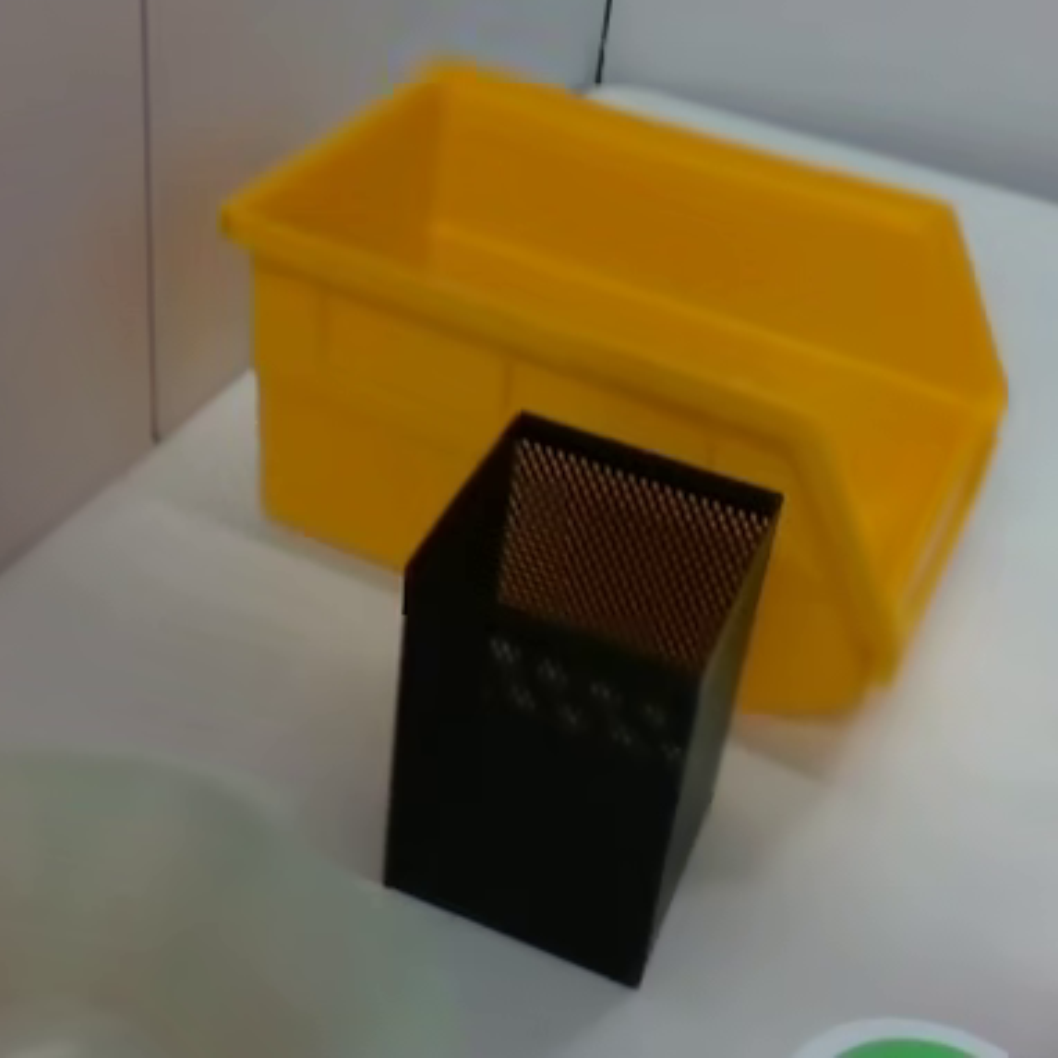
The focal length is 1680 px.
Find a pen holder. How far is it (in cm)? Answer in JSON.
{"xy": [577, 740], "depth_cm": 38.7}
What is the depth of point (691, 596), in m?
0.44
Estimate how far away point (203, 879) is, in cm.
38.9
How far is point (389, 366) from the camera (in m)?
0.49
